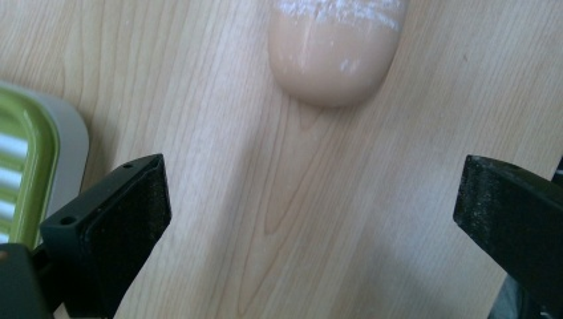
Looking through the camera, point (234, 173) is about 15.3 cm away.
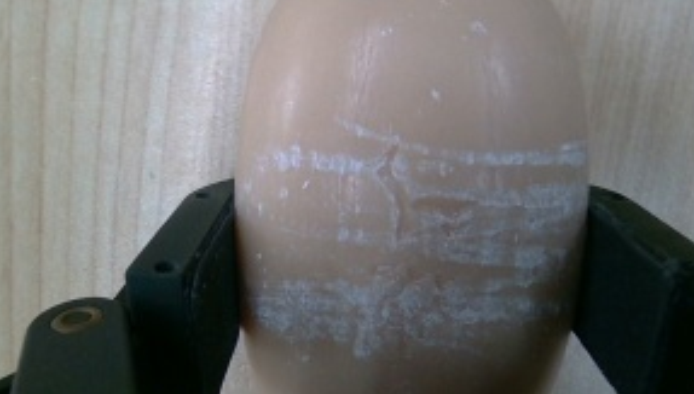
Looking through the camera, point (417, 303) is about 7.1 cm away.
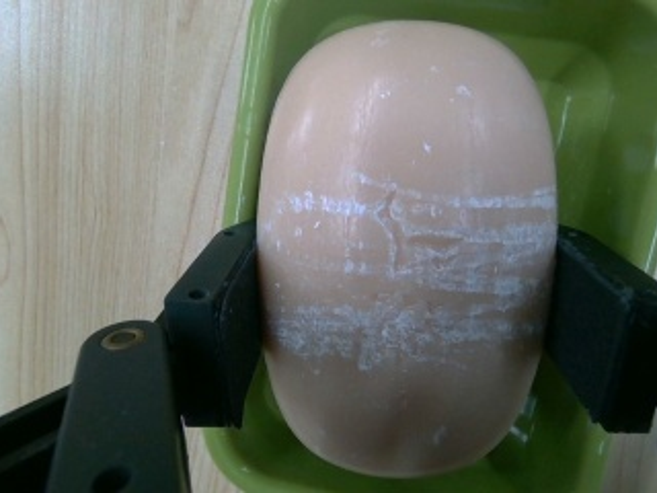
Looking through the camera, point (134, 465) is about 4.8 cm away.
